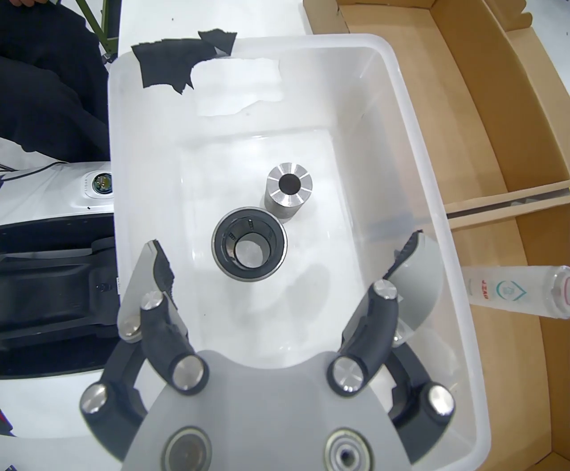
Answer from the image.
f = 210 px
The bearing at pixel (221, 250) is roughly 0.05 m across.
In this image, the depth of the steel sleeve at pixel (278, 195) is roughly 0.17 m.
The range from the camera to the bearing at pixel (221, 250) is 0.14 m.
